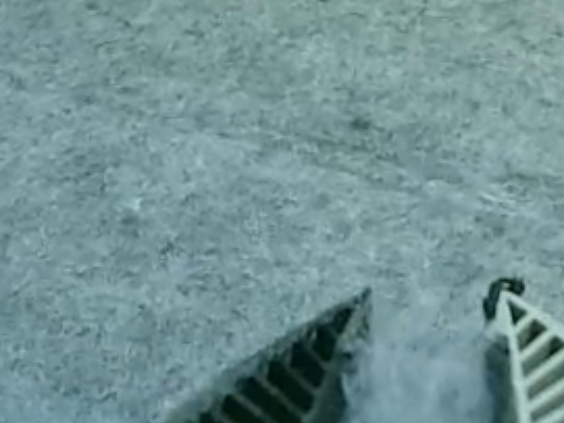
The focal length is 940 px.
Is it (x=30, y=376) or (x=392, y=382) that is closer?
(x=392, y=382)

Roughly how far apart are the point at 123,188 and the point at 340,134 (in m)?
0.059

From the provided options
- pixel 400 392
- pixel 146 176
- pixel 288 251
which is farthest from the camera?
pixel 146 176

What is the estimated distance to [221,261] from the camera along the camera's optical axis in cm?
23.4

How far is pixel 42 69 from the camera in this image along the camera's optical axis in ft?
0.938

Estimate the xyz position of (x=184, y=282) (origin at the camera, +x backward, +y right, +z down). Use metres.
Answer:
(-0.234, -0.023, 0.017)

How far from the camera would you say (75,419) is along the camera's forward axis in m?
0.222

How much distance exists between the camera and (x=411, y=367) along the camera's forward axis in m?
0.206

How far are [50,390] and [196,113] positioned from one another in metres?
0.082

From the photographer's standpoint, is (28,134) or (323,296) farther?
(28,134)

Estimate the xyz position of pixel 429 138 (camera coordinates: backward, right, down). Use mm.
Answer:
(-237, 38, -19)

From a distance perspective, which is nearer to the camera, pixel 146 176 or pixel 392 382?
pixel 392 382

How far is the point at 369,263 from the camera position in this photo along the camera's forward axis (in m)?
0.223

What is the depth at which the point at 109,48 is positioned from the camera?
0.932 ft

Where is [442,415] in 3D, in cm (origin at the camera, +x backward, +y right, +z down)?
(-19.9, 3.4, 4.3)

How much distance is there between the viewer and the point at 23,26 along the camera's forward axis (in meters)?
0.299

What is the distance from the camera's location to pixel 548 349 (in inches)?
5.02

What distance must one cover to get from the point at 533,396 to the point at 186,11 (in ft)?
0.645

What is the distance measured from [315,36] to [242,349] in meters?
0.096

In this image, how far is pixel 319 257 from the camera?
0.227 metres

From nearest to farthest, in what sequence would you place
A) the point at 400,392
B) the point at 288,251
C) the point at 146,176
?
the point at 400,392
the point at 288,251
the point at 146,176

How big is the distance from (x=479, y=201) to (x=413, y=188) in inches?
0.67

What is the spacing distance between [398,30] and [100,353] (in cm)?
11.6
